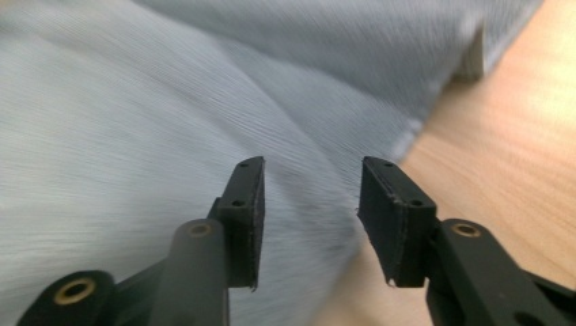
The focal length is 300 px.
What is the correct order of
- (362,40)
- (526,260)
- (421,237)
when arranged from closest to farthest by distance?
(421,237)
(526,260)
(362,40)

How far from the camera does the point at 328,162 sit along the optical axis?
157mm

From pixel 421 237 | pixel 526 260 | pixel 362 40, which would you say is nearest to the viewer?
pixel 421 237

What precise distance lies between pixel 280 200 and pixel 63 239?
0.111m

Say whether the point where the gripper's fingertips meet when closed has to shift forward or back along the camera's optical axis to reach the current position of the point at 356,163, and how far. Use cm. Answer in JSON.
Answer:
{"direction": "forward", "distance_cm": 4.1}

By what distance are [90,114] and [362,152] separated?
6.84 inches

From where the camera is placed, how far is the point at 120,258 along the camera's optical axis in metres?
0.137

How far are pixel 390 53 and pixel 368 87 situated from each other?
0.072 feet

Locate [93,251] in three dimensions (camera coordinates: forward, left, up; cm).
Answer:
(14.3, 9.5, -4.4)

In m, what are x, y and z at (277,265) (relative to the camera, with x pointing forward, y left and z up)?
(0.134, 0.004, -0.047)

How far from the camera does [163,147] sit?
17.2 cm

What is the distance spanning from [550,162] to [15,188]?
28.5cm

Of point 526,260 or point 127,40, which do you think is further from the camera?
point 127,40

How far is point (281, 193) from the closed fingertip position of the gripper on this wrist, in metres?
0.041

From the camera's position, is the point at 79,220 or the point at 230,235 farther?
the point at 79,220

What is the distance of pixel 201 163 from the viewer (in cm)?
16.4

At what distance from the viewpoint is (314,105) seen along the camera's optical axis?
177mm

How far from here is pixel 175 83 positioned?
19.8 centimetres

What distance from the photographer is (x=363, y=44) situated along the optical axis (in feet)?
0.568

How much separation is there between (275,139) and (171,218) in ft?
0.223

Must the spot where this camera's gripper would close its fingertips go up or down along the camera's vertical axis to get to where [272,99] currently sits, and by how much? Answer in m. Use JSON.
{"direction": "up", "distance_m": 0.045}

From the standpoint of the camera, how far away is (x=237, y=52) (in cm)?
20.8

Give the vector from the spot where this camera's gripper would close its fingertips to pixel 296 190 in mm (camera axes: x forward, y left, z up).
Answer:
(38, 4, -8)

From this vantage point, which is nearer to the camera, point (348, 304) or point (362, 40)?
point (348, 304)

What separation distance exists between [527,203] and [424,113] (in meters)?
0.066

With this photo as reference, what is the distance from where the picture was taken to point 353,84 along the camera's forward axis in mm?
180

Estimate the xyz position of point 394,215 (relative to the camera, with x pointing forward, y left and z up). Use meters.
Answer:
(0.076, -0.027, -0.014)
